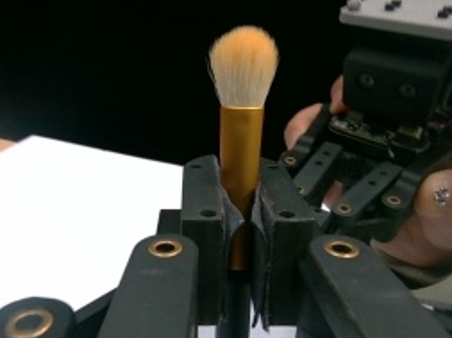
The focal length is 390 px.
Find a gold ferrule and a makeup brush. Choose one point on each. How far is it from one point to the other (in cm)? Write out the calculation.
Gold ferrule: pixel (242, 120), depth: about 9.8 cm
Makeup brush: pixel (243, 50), depth: about 9.2 cm
Difference across the image: about 1.5 cm
Depth difference = 9.8 - 9.2 = 0.6 cm
Straight-line distance = sqrt(difference across the image^2 + depth difference^2) = sqrt(1.5^2 + 0.6^2) = 1.6 cm
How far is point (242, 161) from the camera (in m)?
0.102
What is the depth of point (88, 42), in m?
1.155
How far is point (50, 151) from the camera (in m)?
0.572
